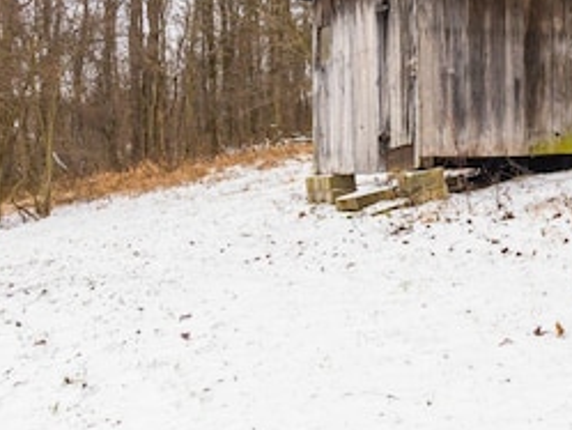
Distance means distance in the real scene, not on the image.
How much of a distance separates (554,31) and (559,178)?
77.3 inches

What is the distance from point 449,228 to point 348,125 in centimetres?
332

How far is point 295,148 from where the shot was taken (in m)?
20.7

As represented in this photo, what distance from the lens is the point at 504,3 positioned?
9.09 m

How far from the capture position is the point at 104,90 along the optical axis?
27.1 metres

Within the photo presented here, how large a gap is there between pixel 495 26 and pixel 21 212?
1116 cm

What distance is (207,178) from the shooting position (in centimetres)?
1823

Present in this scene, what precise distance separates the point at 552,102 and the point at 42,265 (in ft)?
20.7

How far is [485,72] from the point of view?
9012 mm

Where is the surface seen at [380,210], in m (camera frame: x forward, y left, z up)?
(8.92, -1.08, 0.05)

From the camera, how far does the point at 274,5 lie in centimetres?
2277

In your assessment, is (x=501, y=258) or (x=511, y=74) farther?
(x=511, y=74)

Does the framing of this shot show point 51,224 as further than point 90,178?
No

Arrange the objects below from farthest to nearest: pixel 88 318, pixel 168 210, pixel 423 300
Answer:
pixel 168 210
pixel 88 318
pixel 423 300

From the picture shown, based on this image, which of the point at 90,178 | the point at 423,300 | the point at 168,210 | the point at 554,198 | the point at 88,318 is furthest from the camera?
the point at 90,178

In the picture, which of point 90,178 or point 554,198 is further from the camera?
point 90,178

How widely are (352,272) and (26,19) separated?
12165 mm

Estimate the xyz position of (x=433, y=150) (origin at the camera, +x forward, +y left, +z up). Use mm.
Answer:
(8773, -1673, 733)

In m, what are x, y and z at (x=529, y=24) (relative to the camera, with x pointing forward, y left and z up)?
(9.27, -3.01, 2.38)

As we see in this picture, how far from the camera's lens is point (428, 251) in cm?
665

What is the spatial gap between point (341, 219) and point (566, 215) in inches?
120

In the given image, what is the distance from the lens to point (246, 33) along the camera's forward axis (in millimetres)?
25110

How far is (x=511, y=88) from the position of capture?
9165 mm
